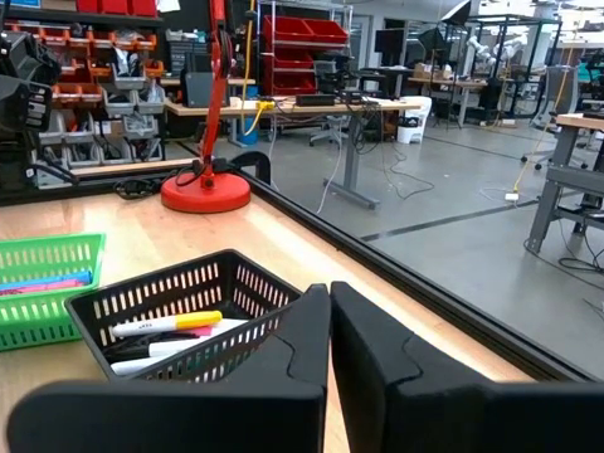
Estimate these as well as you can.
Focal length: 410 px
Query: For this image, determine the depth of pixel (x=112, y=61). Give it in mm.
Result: Somewhere near 2051 mm.
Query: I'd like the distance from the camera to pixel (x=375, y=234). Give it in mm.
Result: That's 2564 mm.
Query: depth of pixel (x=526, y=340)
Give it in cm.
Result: It's 35.7 cm away.
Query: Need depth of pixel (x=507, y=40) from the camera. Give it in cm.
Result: Its depth is about 505.4 cm.
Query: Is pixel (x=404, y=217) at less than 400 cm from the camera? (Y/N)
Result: Y
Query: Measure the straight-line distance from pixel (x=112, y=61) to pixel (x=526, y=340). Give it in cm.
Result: Around 226.4 cm.
